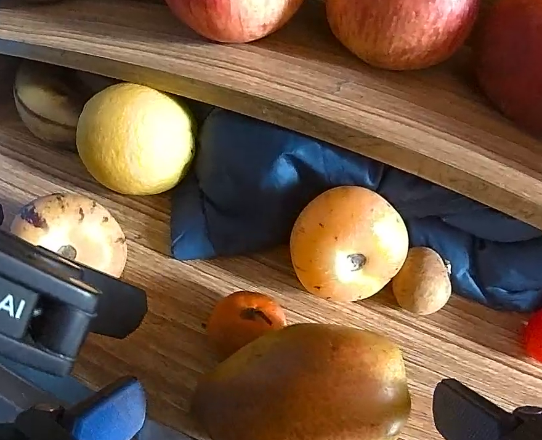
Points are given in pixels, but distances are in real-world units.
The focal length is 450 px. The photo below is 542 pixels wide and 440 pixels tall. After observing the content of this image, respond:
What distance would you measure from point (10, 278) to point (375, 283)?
143 mm

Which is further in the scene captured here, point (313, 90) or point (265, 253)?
point (265, 253)

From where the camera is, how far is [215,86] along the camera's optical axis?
18.9cm

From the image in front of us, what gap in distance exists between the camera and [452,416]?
105 millimetres

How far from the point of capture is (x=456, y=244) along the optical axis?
196mm

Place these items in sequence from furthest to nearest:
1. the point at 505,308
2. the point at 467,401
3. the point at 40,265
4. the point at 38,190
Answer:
the point at 38,190
the point at 505,308
the point at 467,401
the point at 40,265

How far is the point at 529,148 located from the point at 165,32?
0.179 metres

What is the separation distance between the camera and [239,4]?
17.7cm

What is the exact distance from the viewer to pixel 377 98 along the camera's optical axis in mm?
185

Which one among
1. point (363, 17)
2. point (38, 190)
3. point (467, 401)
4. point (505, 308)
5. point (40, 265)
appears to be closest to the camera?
point (40, 265)

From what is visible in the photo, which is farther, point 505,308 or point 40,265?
point 505,308

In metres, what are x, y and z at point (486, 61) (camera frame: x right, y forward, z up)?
(0.091, 0.176, 0.071)

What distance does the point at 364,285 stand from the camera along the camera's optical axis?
182 millimetres

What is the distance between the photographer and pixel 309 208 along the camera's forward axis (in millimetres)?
188

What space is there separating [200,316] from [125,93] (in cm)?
10.8

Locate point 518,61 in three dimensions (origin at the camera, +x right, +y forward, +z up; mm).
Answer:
(99, 161, 68)

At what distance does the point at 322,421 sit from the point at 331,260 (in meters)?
0.072

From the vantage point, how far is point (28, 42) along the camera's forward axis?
8.57 inches

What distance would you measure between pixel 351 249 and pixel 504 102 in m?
0.094

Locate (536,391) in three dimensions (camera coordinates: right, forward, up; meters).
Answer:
(0.121, 0.173, -0.075)

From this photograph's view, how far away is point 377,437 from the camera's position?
4.71 inches

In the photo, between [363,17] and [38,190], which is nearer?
[363,17]

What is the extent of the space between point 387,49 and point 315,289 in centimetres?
10.4
